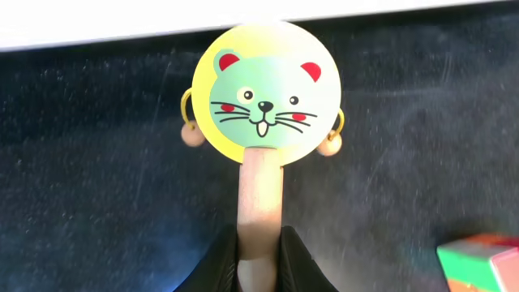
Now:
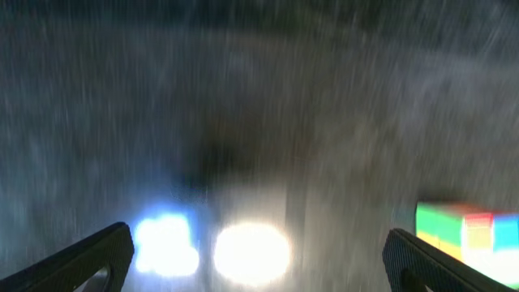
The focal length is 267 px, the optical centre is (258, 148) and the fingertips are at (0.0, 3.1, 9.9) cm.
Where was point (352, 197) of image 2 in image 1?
[364, 255]
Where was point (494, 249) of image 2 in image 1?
out of view
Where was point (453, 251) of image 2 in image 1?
out of view
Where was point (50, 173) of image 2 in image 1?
out of view
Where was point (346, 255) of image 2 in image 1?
out of view
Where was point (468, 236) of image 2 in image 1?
[504, 280]
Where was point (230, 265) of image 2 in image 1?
out of view
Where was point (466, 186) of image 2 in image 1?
[480, 213]
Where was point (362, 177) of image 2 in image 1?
[368, 229]
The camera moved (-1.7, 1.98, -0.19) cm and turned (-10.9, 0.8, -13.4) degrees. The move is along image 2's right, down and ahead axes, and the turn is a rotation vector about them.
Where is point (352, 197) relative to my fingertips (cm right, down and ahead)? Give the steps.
In image 1: (364, 255)
Lens distortion: small
Without the rotation = (364, 255) rotated by (10.9, -0.8, 13.4) degrees = (333, 219)
Shift in y = 219 - 197 = 22 px
Pixels from centre = 219 - 148 = 71 px
Depth = (focal length * move down - pixels from centre * move ahead) / shift = (267 * 1.98 - 71 * (-0.19)) / 22 = (528.66 - (-13.49)) / 22 = 542.15 / 22 = 24.6 cm
Right of the camera = (x - centre x) * depth / focal length = (352 - 258) * 24.6 / 267 = 8.7 cm
Down from the camera = (y - centre y) * depth / focal length = (197 - 148) * 24.6 / 267 = 4.5 cm
Offset = (right, down, depth) - fingertips = (8.7, 4.5, 24.6) - (0.0, 3.1, 9.9) = (8.7, 1.4, 14.7) cm
Between the fingers? no
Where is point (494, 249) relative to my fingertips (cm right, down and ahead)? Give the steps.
In image 1: out of view, so can't triangulate
Depth ~ 20.2 cm
Right of the camera ~ 18.1 cm
Down from the camera ~ 7.7 cm
Offset = (right, down, depth) - fingertips = (18.1, 7.7, 20.2) - (0.0, 3.1, 9.9) = (18.1, 4.6, 10.3) cm
Between the fingers? no
